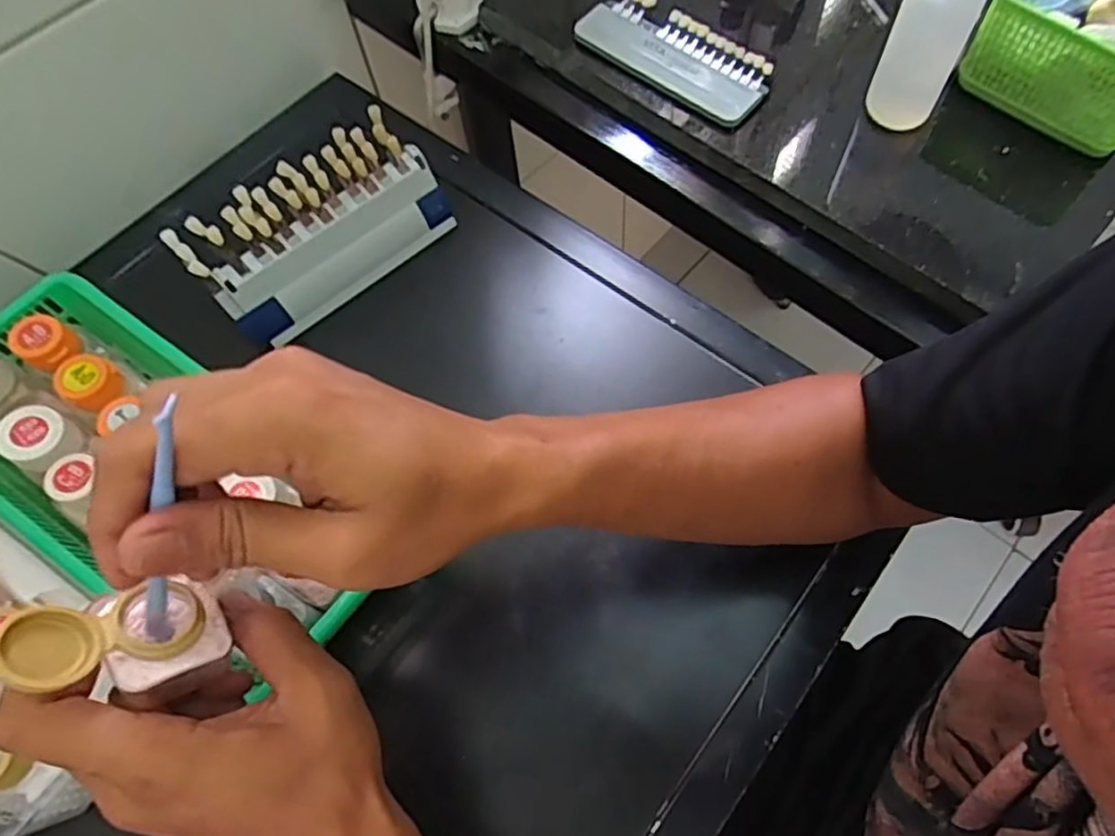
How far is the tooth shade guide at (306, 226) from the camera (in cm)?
47.5
